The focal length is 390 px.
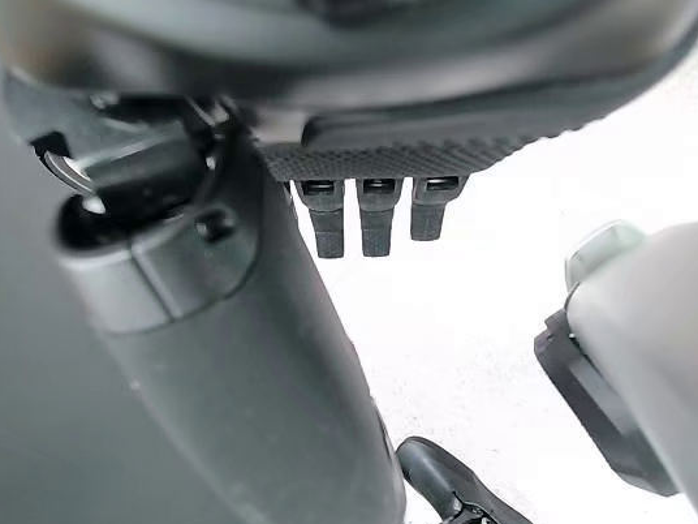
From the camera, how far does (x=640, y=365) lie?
0.150m

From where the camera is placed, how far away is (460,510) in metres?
0.463

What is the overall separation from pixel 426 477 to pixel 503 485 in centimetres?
9.0

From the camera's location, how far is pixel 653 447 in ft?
0.497

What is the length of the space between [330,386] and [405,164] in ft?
0.159

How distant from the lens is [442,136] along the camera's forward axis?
64 millimetres

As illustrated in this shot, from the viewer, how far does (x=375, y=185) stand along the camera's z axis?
138 mm

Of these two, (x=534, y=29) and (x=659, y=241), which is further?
(x=659, y=241)

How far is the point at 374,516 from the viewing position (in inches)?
2.60

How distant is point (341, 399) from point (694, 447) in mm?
132

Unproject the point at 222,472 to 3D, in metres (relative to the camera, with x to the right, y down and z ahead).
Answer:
(-0.018, 0.030, 0.053)

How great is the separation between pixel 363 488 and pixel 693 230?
0.648ft

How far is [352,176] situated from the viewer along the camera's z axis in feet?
0.298

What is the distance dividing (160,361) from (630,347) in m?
0.172

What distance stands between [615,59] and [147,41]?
0.054 m

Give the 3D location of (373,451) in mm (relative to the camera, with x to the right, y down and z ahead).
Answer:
(4, 32, 65)

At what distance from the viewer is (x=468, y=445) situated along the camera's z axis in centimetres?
48.8

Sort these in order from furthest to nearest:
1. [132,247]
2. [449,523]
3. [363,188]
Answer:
[449,523] > [363,188] > [132,247]

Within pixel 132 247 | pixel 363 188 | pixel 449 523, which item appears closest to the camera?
pixel 132 247

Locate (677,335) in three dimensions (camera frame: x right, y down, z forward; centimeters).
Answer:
(11.4, 2.6, 14.2)

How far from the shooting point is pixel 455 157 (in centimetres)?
7.7

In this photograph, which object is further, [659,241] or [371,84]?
[659,241]

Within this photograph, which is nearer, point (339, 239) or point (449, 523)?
point (339, 239)
